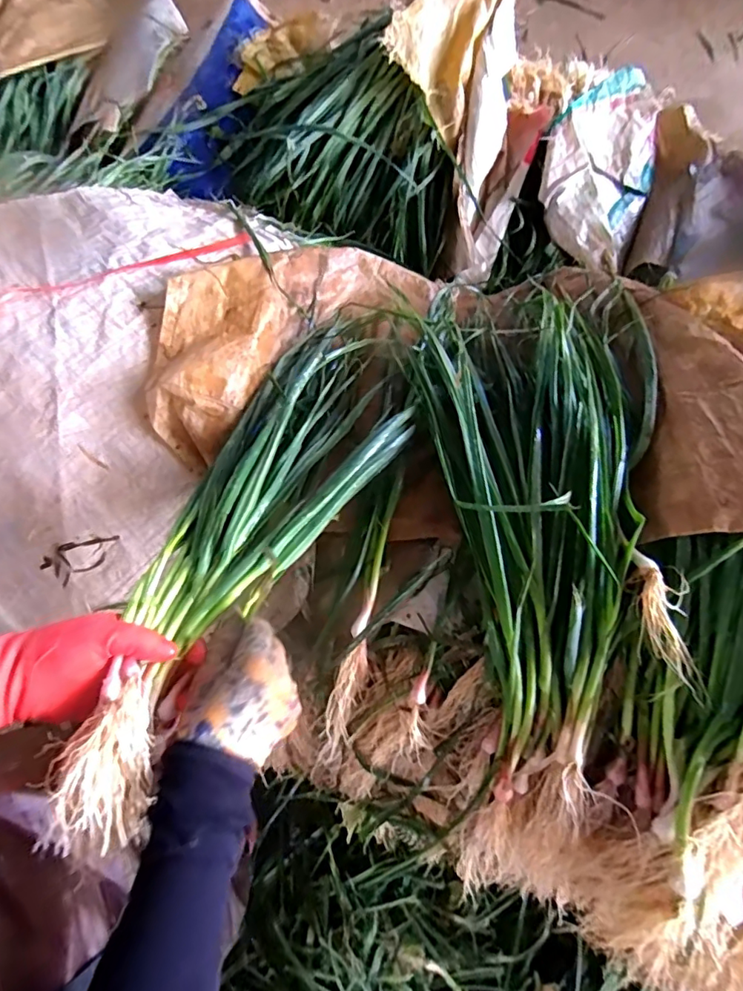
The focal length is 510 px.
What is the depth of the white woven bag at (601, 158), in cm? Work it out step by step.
Opposite edges: (624, 67), (591, 270)
Physical size ≈ 36.9 cm
Apparent size = √((624 − 591)² + (270 − 67)²) = 206 px
Distance = focal length × physical size / apparent size = 510 × 36.9 / 206 = 91.4 cm
